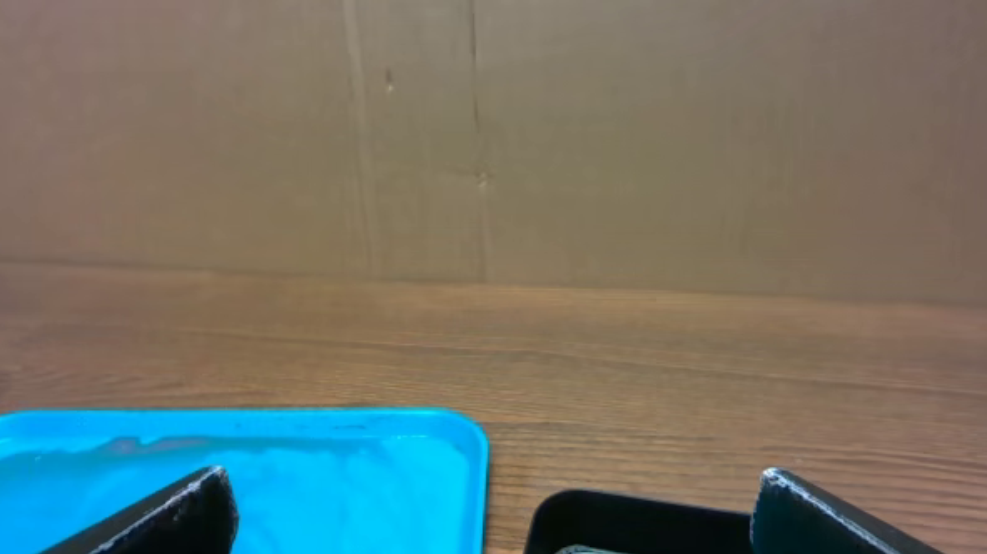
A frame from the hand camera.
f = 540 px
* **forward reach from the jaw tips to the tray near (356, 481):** 7.5 in.
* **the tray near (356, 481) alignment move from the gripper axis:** Left 3.4 in; down 7.0 in.
